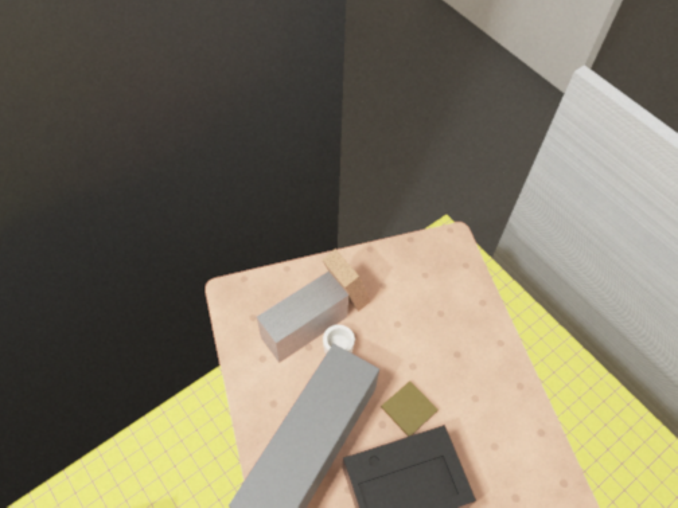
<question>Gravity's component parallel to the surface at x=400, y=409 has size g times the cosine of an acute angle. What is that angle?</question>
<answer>90°.</answer>
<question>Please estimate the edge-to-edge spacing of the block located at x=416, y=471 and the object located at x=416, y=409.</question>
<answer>0.3 in.</answer>
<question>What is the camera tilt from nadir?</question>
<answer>31°.</answer>
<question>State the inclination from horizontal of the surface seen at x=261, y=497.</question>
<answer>0°.</answer>
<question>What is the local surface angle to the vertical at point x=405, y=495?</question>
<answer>90°.</answer>
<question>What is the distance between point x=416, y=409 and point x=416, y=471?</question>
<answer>3.4 in.</answer>
